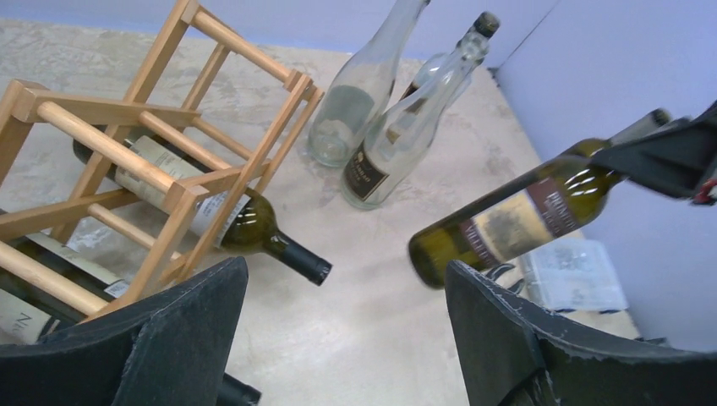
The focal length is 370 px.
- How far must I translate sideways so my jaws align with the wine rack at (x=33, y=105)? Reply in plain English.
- The side-to-side move that centers the gripper on the wine rack is 19.7 cm left.
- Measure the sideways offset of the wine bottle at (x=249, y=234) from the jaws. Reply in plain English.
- Laterally, the wine bottle at (x=249, y=234) lies away from the gripper tips by 11.4 cm left.
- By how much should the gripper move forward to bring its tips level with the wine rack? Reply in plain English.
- The fingertips would draw level with the wine rack after a forward move of 11.4 cm.
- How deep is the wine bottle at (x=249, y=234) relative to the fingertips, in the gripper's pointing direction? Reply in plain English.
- The along-axis distance from the fingertips to the wine bottle at (x=249, y=234) works out to 15.5 cm.
